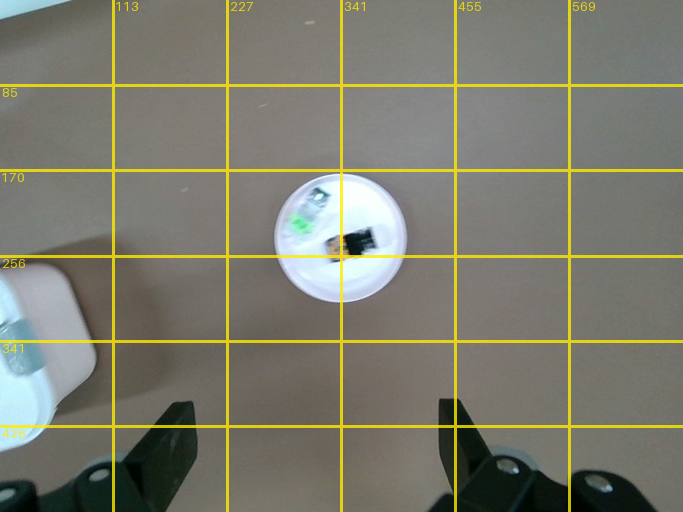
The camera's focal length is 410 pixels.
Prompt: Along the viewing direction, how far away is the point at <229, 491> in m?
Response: 0.680 metres

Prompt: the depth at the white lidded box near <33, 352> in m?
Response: 0.495 metres

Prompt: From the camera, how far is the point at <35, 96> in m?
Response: 0.594 metres

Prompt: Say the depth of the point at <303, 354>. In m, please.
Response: 0.639 metres

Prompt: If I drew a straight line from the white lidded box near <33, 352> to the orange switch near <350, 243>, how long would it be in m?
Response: 0.422 metres

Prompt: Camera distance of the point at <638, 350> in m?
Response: 0.618 metres

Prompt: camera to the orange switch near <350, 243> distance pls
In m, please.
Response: 0.603 metres

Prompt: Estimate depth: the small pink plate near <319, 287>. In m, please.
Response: 0.614 metres

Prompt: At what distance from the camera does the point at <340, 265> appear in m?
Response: 0.611 metres

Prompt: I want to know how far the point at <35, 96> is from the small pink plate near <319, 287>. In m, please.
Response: 0.497 metres

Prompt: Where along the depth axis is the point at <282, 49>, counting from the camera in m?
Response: 0.572 metres

